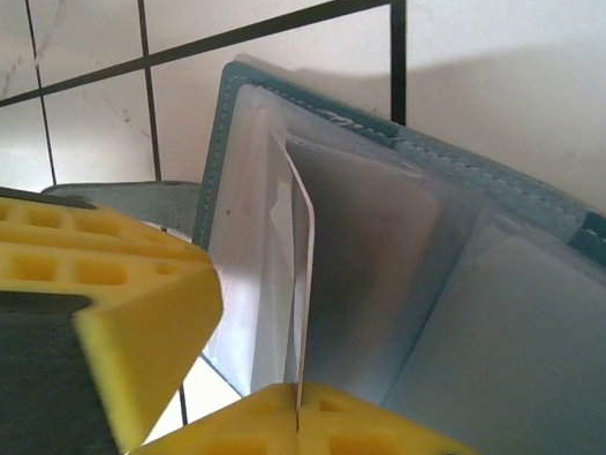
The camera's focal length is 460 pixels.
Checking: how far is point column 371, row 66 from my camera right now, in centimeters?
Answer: 10.5 cm.
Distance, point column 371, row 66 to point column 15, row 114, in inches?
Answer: 9.2 in.
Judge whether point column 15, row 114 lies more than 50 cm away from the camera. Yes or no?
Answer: No.
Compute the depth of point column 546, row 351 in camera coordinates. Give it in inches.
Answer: 3.4 in.
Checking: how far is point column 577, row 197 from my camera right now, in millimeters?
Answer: 83 mm.
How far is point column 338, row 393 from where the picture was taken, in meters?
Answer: 0.083 m.
